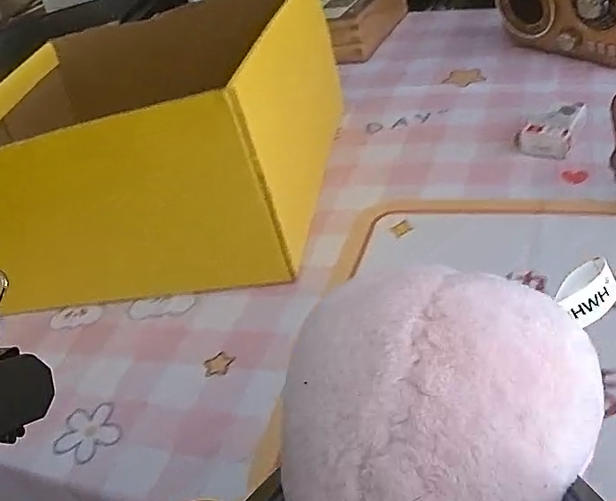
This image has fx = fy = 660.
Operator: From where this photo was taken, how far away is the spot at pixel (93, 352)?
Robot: 36.7 cm
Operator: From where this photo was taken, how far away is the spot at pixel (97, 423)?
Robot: 32.1 cm
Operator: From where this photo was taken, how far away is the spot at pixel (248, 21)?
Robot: 48.6 cm
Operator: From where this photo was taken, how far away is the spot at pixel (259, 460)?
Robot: 27.8 cm
